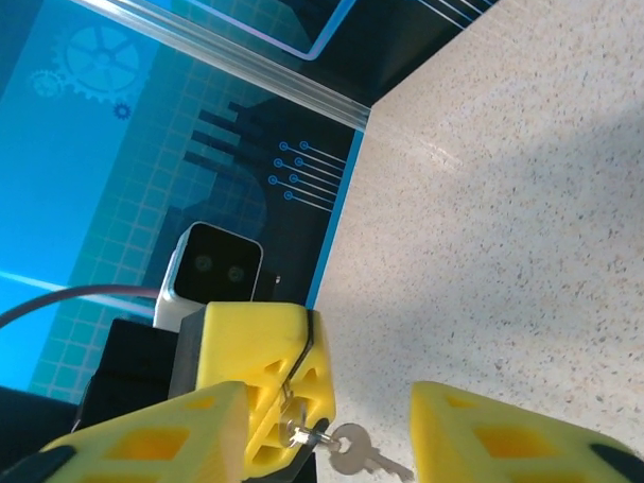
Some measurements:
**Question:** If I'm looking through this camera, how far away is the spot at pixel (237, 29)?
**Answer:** about 745 mm

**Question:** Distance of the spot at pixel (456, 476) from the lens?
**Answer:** about 62 mm

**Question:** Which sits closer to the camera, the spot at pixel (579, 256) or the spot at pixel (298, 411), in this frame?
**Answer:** the spot at pixel (298, 411)

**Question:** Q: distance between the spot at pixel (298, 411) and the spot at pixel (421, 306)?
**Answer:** about 325 mm

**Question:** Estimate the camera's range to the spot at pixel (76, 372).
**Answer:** about 686 mm

